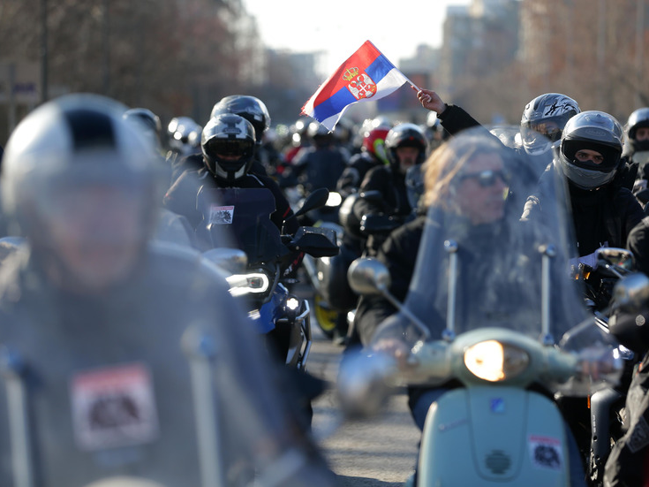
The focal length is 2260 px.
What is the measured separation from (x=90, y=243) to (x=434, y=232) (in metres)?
2.72

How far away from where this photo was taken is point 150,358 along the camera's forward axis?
535 cm

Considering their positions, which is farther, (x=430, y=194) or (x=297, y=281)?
(x=297, y=281)

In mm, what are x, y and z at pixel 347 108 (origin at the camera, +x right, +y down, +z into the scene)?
(140, -826, 13804)

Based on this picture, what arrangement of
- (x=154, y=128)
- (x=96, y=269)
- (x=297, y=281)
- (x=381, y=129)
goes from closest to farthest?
(x=96, y=269), (x=297, y=281), (x=154, y=128), (x=381, y=129)

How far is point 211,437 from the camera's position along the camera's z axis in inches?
208

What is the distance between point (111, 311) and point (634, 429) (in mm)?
3779

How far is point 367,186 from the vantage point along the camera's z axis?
2031cm

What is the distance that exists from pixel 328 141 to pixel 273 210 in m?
20.1

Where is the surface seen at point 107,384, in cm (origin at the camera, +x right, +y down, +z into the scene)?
(-50, 32, 522)

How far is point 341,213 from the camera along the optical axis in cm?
2087

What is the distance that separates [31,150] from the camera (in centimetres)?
519

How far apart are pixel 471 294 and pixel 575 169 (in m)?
4.26

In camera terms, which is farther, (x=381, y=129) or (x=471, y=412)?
(x=381, y=129)

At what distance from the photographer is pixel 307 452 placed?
5911 millimetres

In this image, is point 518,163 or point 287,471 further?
point 518,163

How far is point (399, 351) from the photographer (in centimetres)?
718

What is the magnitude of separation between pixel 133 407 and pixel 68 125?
67cm

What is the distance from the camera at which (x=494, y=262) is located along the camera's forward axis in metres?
7.55

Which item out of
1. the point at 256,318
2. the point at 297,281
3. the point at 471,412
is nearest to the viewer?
the point at 471,412

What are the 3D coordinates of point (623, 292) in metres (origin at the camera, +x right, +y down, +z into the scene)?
(0.92, 0.15, 6.97)

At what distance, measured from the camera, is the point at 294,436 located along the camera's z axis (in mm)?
5821

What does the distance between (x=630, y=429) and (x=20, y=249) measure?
8.11 ft
